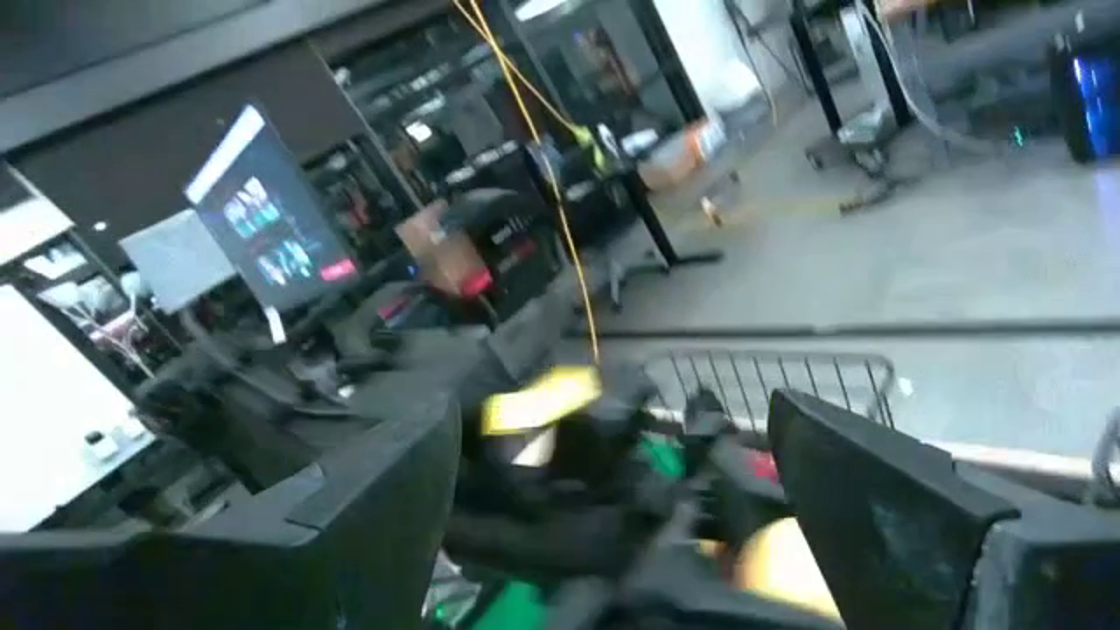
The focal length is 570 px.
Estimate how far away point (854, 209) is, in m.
3.168
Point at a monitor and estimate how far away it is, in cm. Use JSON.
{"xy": [251, 193], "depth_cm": 103.3}
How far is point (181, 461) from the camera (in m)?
2.897
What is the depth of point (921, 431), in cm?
167.6
